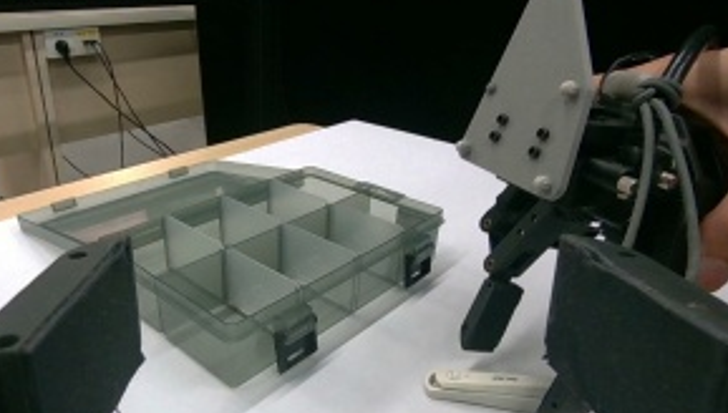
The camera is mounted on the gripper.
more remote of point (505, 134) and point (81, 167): point (81, 167)
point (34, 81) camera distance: 1.078m
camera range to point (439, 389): 0.274m
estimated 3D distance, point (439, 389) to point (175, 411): 0.130m
